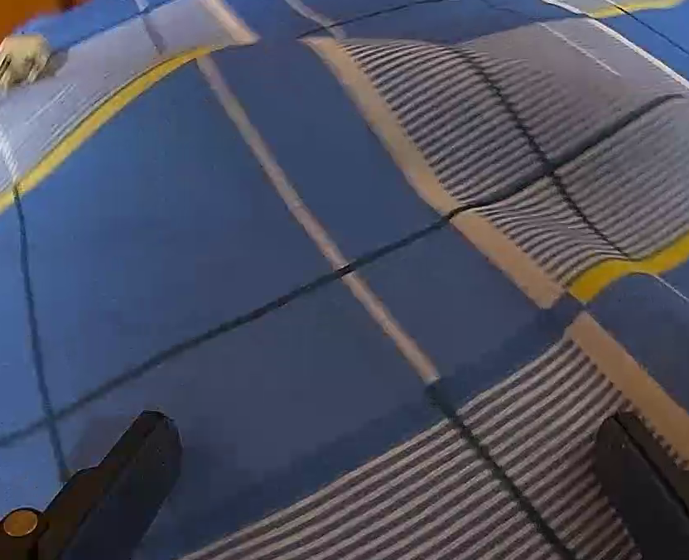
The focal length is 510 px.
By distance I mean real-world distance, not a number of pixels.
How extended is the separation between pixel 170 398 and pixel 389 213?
84mm

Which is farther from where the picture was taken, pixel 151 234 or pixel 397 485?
pixel 151 234

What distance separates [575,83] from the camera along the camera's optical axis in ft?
0.503

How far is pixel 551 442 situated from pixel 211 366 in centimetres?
8.6

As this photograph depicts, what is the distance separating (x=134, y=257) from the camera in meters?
0.153

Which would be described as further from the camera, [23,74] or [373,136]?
[23,74]

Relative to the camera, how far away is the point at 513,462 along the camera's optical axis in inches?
4.15

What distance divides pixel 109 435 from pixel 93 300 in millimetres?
46

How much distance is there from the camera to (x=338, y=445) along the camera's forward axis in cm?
11.3

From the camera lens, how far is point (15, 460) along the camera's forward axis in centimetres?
11.4

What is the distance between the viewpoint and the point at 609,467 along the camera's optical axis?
9.2 cm

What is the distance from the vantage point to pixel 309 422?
0.384 feet

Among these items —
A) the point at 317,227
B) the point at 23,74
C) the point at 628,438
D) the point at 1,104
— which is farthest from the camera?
the point at 23,74

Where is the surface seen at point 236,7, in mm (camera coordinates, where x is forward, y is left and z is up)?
(263, 66, 157)

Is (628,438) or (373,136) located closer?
(628,438)

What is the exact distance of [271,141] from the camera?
0.556 ft

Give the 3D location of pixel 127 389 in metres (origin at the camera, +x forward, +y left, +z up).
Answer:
(0.127, 0.059, -0.030)

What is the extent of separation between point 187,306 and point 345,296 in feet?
0.149

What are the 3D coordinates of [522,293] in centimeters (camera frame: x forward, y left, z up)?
(13.0, -4.7, -0.4)

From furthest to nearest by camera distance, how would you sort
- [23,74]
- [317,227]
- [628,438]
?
[23,74], [317,227], [628,438]

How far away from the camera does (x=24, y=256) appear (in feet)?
0.525

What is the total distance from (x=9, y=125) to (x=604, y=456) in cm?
24.5
